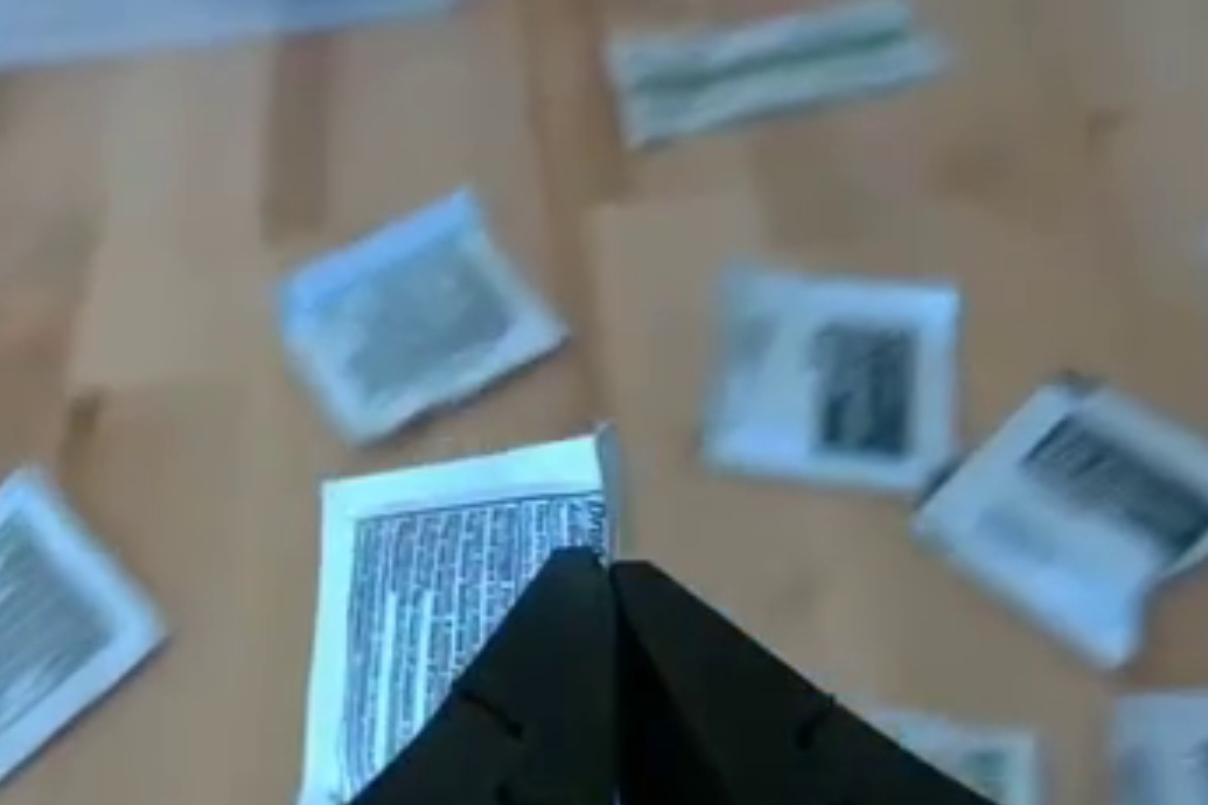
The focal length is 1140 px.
Which half of the frame is the better place to drop a tool that must not touch the square white packet at (5, 624), right or left?
(a) right (b) left
Answer: (a) right
Were the photo printed and hung upside down on a wall, which of the square white packet at (5, 624) or the green-and-white strip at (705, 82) would be seen nearer the ceiling?
(a) the green-and-white strip (b) the square white packet
Answer: (b) the square white packet
If we keep only the pixel columns to the right of the square white packet at (5, 624)'s center, is the green-and-white strip's center kept?
(a) yes (b) no
Answer: (a) yes
